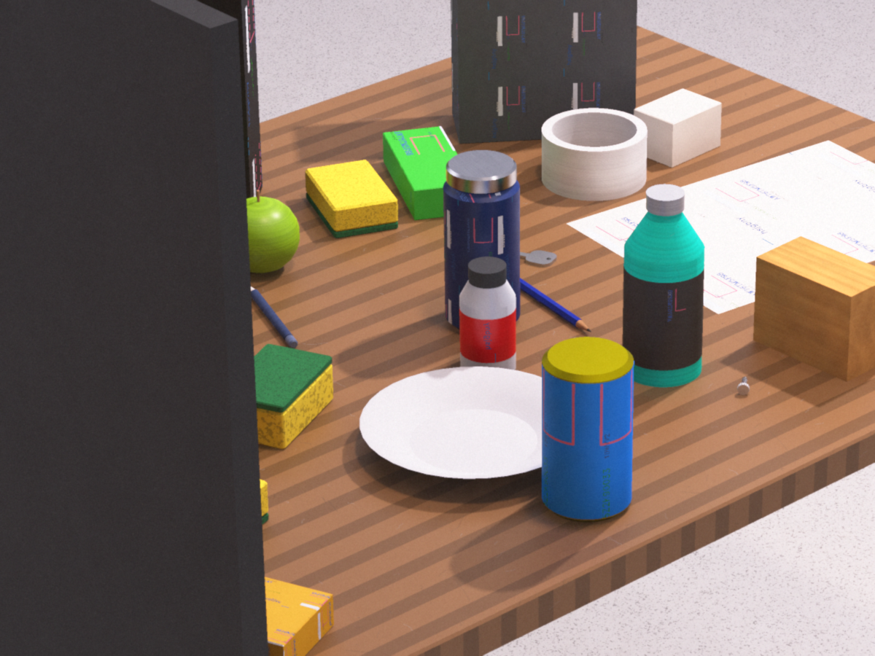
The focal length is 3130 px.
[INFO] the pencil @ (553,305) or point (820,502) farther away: point (820,502)
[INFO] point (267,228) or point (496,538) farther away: point (267,228)
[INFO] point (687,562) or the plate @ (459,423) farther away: point (687,562)
